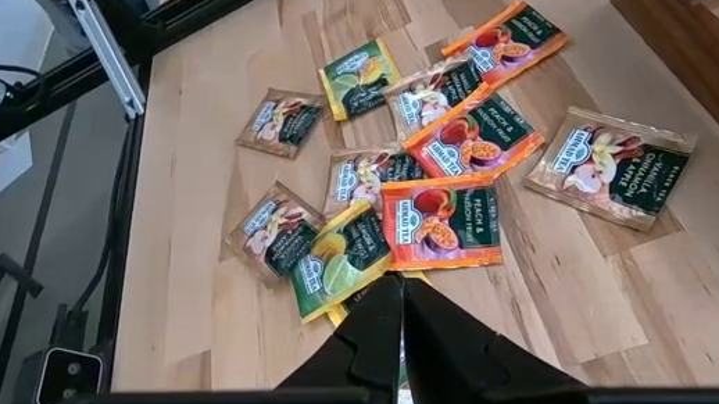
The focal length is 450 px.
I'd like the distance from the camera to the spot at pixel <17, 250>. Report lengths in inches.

78.4

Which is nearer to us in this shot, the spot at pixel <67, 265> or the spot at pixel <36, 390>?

spot at pixel <36, 390>

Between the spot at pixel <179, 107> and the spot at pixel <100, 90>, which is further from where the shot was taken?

spot at pixel <100, 90>

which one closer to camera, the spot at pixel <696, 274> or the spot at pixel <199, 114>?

spot at pixel <696, 274>

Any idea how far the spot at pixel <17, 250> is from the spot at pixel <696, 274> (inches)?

96.9

